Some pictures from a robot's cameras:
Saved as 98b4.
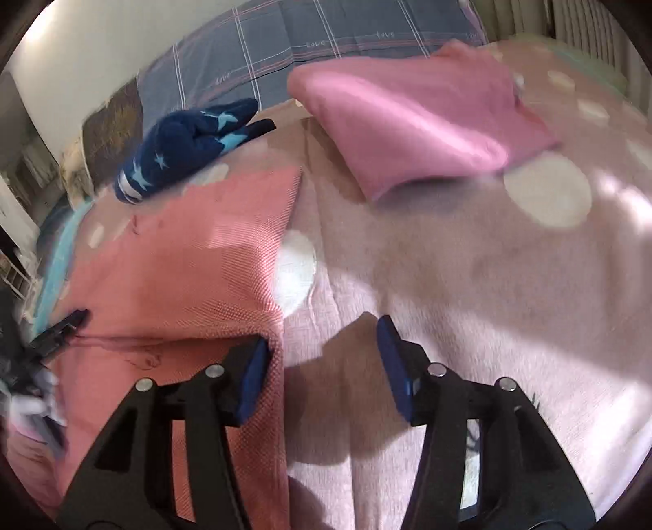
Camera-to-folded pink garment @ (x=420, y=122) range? The image puts the folded pink garment @ (x=420, y=122) at a depth of 148 millimeters.
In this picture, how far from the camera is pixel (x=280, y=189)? The depth of pixel (x=280, y=189) is 191 millimeters.
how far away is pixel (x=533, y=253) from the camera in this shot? From where the picture was taken, pixel (x=533, y=253) is about 96 millimeters away.
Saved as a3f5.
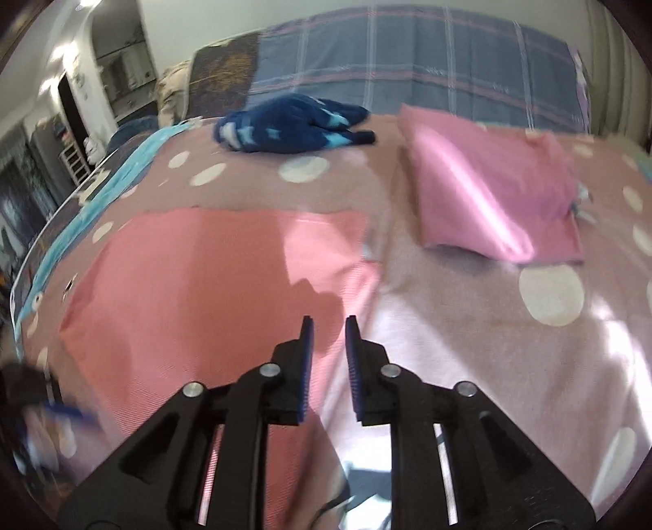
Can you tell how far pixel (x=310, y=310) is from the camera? As far as I can tell, pixel (x=310, y=310) is 182 millimeters from the camera.
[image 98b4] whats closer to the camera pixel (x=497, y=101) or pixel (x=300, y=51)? Between pixel (x=497, y=101) and pixel (x=300, y=51), the one closer to the camera is pixel (x=497, y=101).
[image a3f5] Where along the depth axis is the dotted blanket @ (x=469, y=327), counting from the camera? Measured from the camera, the dotted blanket @ (x=469, y=327) is 152 millimeters away.
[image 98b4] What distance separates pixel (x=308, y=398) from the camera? From where the picture was taken, pixel (x=308, y=398) is about 100 millimeters away.
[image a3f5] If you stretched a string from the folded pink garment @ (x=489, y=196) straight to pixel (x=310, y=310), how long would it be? From the folded pink garment @ (x=489, y=196) to pixel (x=310, y=310) it is 192 millimeters.
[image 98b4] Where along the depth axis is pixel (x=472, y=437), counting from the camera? Measured from the camera, pixel (x=472, y=437) is 68 millimeters away.
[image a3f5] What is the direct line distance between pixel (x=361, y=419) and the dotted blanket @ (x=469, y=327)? The actual distance between pixel (x=361, y=419) and the dotted blanket @ (x=469, y=327) is close to 125 millimeters.
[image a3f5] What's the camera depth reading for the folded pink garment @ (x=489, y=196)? Relative to the camera, the folded pink garment @ (x=489, y=196) sits at a depth of 195 millimeters.
